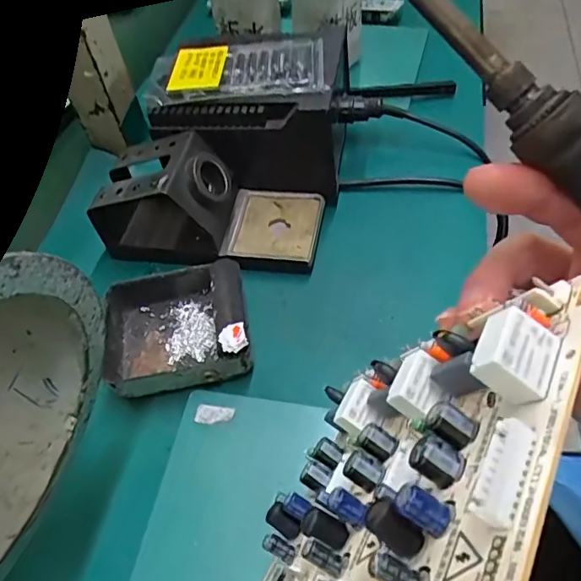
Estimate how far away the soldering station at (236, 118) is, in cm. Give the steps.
Edges: (147, 90), (348, 88)
Physical size: about 16.4 cm
Apparent size = sqrt((348 - 147)^2 + (90 - 88)^2) = 201 px
Focal length: about 500 px
Depth = focal length * physical size / apparent size = 500 * 16.4 / 201 = 40.8 cm
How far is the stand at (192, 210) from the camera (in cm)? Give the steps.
Edges: (96, 194), (324, 212)
Physical size: about 17.0 cm
Apparent size = sqrt((324 - 96)^2 + (212 - 194)^2) = 229 px
Depth = focal length * physical size / apparent size = 500 * 17.0 / 229 = 37.1 cm
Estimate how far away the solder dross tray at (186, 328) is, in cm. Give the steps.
Edges: (105, 342), (246, 315)
Physical size: about 9.4 cm
Apparent size = sqrt((246 - 105)^2 + (342 - 315)^2) = 144 px
Depth = focal length * physical size / apparent size = 500 * 9.4 / 144 = 32.6 cm
